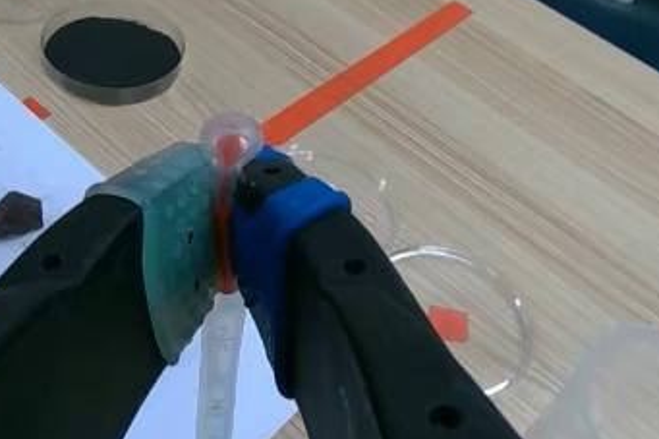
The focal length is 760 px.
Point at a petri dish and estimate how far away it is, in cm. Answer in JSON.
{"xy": [476, 312], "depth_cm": 40.1}
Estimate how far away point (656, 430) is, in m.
0.37
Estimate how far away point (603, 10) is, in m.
1.19
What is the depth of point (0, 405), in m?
0.07
